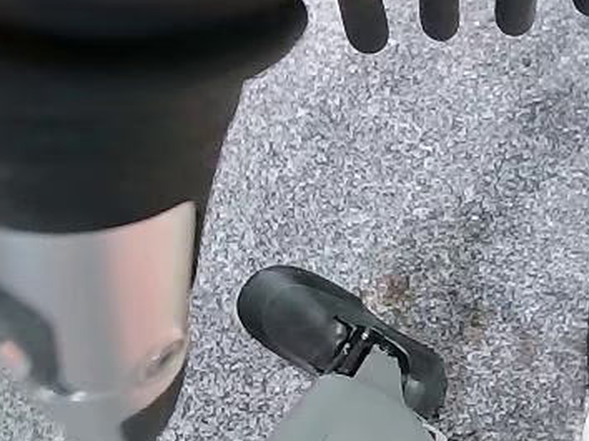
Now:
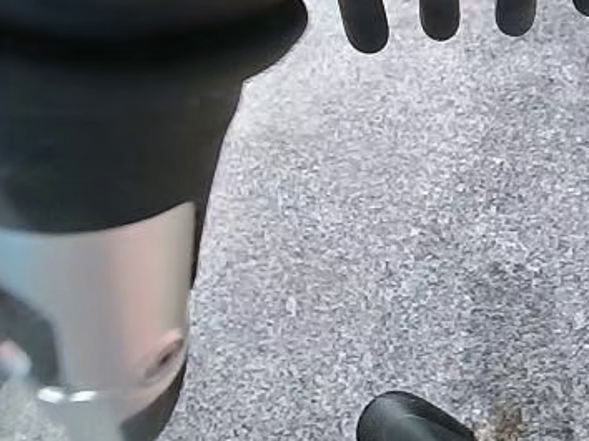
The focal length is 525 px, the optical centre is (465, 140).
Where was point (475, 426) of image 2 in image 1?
[363, 294]
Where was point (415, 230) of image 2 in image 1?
[302, 108]
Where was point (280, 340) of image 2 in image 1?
hidden
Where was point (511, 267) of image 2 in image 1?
[404, 146]
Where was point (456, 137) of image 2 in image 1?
hidden
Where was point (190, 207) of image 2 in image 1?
on the gripper
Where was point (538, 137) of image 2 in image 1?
hidden
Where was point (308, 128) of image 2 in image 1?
out of view
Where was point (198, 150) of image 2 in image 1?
on the gripper
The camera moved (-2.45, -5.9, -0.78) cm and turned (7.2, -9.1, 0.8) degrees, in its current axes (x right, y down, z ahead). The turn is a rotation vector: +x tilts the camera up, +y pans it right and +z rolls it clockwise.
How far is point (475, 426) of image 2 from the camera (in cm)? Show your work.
Match in image 1: (363, 294)
Lens distortion: small
With the camera's turn undone = (363, 294) rotated by (-7.2, 9.1, -0.8) degrees = (448, 366)
Parallax in y = 366 - 426 = -60 px
Pixels from centre = 366 - 140 = 226 px
Depth = (focal length * move down - pixels from centre * move ahead) / parallax = (525 * (-5.9) - 226 * (-0.78)) / (-60) = (-3097.5 - (-176.28)) / (-60) = -2921.22 / (-60) = 48.7 cm
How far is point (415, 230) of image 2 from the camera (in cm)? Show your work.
Match in image 1: (302, 108)
Lens distortion: small
With the camera's turn undone = (302, 108) rotated by (-7.2, 9.1, -0.8) degrees = (390, 176)
Parallax in y = 176 - 230 = -54 px
Pixels from centre = 176 - 140 = 36 px
Depth = (focal length * move down - pixels from centre * move ahead) / parallax = (525 * (-5.9) - 36 * (-0.78)) / (-54) = (-3097.5 - (-28.08)) / (-54) = -3069.42 / (-54) = 56.8 cm
